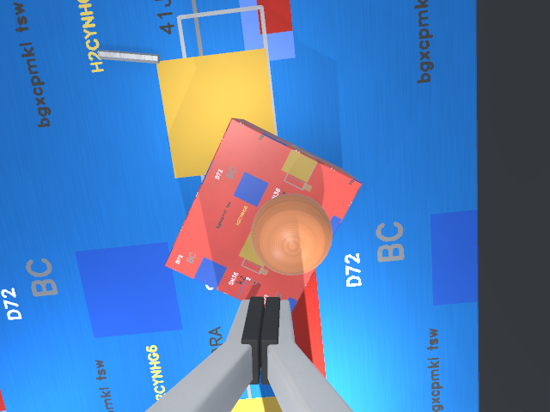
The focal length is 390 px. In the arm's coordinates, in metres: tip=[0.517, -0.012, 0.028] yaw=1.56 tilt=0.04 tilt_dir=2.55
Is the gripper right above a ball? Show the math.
Ball: pixel (291, 234)
Where the gripper would land: (271, 248)
Offset right in the image ≈ 0.013 m
Offset up in the image ≈ 0.010 m
Image right, in the arm's axes = (cos(yaw), sin(yaw)) = (cos(1.56), sin(1.56)) = (0.011, 1.000)
Image up, in the arm's axes = (-sin(yaw), cos(yaw)) = (-1.000, 0.011)
Move = offset right · image right + offset up · image up = 0.013 · (0.011, 1.000) + 0.010 · (-1.000, 0.011) = (-0.010, 0.013) m
Target = tip + move = (0.517, -0.012) + (-0.010, 0.013) = (0.507, 0.001) m
Distance to move = √((-0.010)² + 0.013²) = 0.016 m
Lined up (within 0.02 m)? 0.016 < 0.02, so yes
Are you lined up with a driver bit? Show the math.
Driver bit: pixel (129, 57)
Where the gripper would land: (271, 248)
Offset right in the image ≈ -0.134 m
Offset up in the image ≈ 0.140 m
Image right, in the arm's axes = (cos(yaw), sin(yaw)) = (cos(1.56), sin(1.56)) = (0.011, 1.000)
Image up, in the arm's axes = (-sin(yaw), cos(yaw)) = (-1.000, 0.011)
Move = offset right · image right + offset up · image up = -0.134 · (0.011, 1.000) + 0.140 · (-1.000, 0.011) = (-0.141, -0.132) m
Target = tip + move = (0.517, -0.012) + (-0.141, -0.132) = (0.376, -0.144) m
Distance to move = √((-0.141)² + (-0.132)²) = 0.193 m
Lined up (within 0.02 m)? 0.193 ≥ 0.02, so no
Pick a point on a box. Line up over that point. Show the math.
Box: pixel (235, 205)
Where the gripper would land: (271, 248)
Offset right in the image ≈ -0.028 m
Offset up in the image ≈ 0.017 m
Image right, in the arm's axes = (cos(yaw), sin(yaw)) = (cos(1.56), sin(1.56)) = (0.011, 1.000)
Image up, in the arm's axes = (-sin(yaw), cos(yaw)) = (-1.000, 0.011)
Move = offset right · image right + offset up · image up = -0.028 · (0.011, 1.000) + 0.017 · (-1.000, 0.011) = (-0.017, -0.028) m
Target = tip + move = (0.517, -0.012) + (-0.017, -0.028) = (0.500, -0.040) m
Distance to move = √((-0.017)² + (-0.028)²) = 0.033 m
Lined up before the move (within 0.02 m)? 0.033 ≥ 0.02, so no
